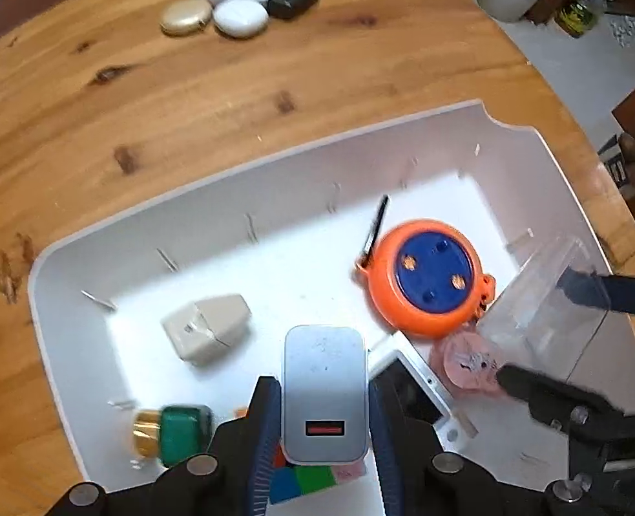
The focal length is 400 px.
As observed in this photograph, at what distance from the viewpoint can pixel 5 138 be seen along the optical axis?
288 millimetres

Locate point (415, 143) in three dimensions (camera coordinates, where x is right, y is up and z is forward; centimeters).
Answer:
(6.1, 7.2, 23.9)

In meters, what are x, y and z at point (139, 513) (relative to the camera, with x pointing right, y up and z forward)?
(-0.038, -0.053, 0.065)

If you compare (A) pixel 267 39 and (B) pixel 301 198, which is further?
(A) pixel 267 39

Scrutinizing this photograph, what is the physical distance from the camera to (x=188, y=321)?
19.4cm

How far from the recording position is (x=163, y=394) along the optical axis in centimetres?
23.5

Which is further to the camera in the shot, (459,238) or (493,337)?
(459,238)

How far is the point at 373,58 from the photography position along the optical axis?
0.336 meters

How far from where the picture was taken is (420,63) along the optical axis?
1.114 ft

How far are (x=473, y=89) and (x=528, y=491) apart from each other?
1.171 ft

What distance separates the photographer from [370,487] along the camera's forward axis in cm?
22.7

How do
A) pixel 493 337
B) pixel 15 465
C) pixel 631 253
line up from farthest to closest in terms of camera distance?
1. pixel 631 253
2. pixel 15 465
3. pixel 493 337

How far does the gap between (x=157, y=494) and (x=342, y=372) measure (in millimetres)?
70

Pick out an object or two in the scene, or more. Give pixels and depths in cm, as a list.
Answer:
- satin grey charger (322, 392): 11.9 cm
- smooth matt white plastic tray (256, 216): 24.2 cm
- white bin (62, 269): 18.5 cm
- varnished knotty wood counter (191, 113): 30.2 cm
- orange reel (424, 279): 23.7 cm
- wooden table (126, 113): 30.0 cm

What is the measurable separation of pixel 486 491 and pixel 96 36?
476 mm

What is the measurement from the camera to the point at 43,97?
0.995 ft

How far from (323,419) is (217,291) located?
16.0cm

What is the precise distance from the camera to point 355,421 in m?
0.118
